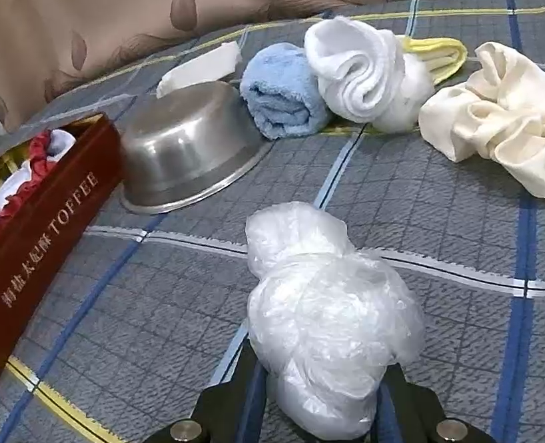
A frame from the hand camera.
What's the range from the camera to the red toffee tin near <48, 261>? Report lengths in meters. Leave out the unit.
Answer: 0.246
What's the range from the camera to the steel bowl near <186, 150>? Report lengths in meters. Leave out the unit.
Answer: 0.252
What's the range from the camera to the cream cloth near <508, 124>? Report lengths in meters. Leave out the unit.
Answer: 0.158
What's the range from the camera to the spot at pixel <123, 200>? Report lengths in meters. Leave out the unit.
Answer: 0.290
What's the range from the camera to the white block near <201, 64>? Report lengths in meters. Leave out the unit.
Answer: 0.331
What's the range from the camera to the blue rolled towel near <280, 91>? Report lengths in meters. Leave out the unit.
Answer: 0.253
